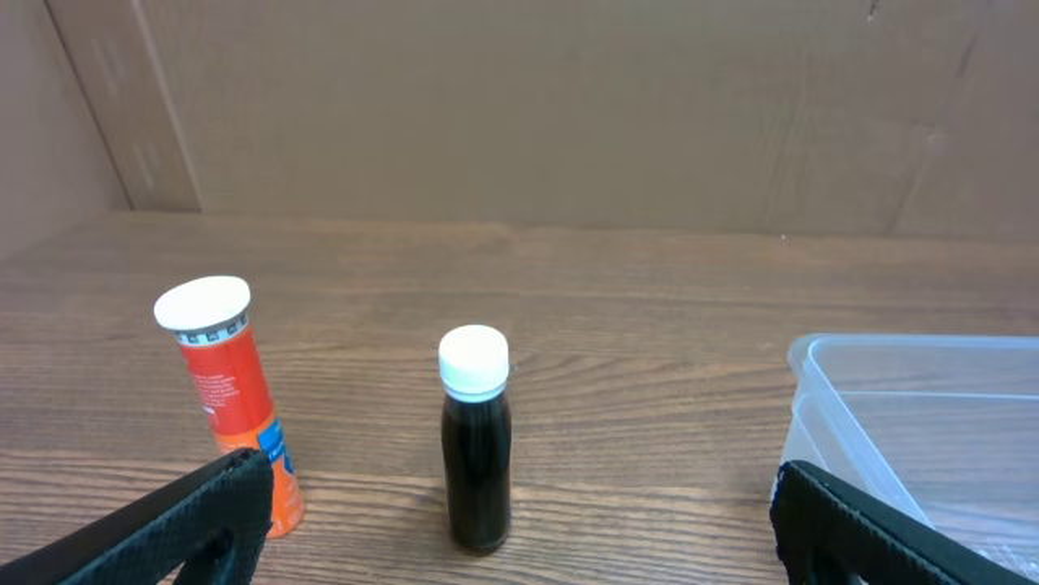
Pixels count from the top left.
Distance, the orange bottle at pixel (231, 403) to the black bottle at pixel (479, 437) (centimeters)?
Looks like 10.5 centimeters.
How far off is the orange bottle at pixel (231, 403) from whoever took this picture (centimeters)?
Close to 21.9 centimeters.
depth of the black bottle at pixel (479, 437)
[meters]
It's about 0.220 meters away.
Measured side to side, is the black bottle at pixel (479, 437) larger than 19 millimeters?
yes
